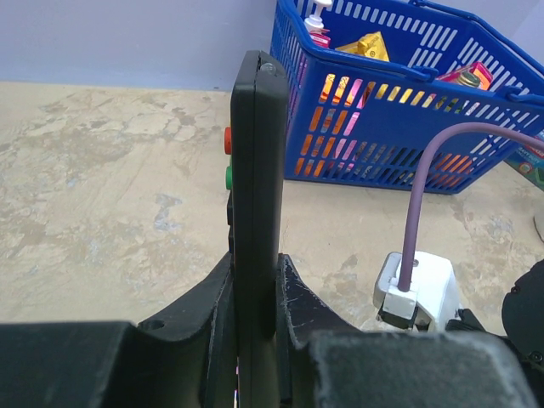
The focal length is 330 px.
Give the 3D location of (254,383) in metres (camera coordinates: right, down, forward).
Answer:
(-0.008, 0.062, 0.115)

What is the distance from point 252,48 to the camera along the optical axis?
0.589 meters

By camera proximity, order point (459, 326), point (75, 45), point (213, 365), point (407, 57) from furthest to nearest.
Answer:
point (407, 57)
point (75, 45)
point (459, 326)
point (213, 365)

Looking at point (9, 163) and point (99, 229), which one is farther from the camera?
point (9, 163)

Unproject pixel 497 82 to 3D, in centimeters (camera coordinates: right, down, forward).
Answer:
(35.8, -20.3, 53.2)

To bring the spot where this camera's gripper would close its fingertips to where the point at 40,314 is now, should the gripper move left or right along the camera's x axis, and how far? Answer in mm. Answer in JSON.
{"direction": "left", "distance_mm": 206}

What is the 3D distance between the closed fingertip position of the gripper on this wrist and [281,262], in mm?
23

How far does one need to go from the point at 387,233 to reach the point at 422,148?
0.129 metres

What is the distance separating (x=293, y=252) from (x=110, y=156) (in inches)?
10.61

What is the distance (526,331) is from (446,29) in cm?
59.6

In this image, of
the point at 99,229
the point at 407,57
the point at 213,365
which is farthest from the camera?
the point at 407,57

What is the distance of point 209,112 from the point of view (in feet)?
1.804

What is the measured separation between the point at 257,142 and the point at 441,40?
0.672m

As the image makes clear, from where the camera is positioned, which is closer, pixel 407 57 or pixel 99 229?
pixel 99 229

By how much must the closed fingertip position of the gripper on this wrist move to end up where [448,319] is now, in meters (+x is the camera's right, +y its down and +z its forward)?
(0.131, 0.056, 0.087)

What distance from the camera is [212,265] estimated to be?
372mm

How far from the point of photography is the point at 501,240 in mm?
534

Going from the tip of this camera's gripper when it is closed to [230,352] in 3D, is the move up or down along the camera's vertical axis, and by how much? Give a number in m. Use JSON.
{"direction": "down", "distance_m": 0.023}

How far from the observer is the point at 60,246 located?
33.9 cm

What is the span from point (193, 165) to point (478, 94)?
14.37 inches

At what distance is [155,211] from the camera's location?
398 millimetres

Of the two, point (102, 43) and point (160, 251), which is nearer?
point (160, 251)

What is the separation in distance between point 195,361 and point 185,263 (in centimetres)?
31.6

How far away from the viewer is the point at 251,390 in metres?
0.116

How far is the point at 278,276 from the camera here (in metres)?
0.111

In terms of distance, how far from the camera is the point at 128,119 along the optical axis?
19.20 inches

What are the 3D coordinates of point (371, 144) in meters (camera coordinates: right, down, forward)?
(0.125, -0.084, 0.443)
